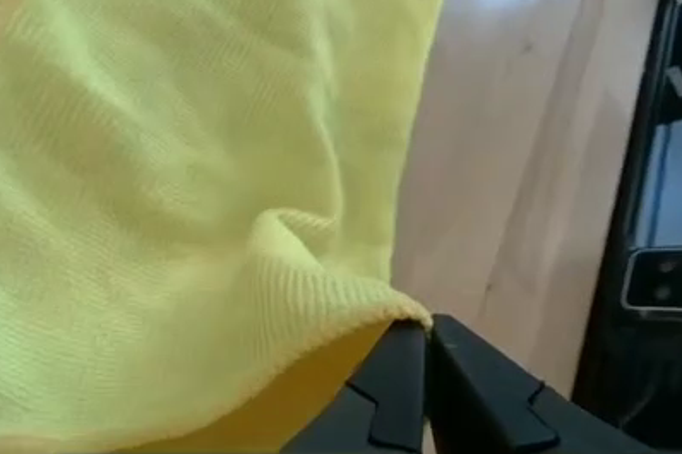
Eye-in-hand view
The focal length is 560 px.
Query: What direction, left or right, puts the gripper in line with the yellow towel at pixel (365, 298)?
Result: Easy: left.
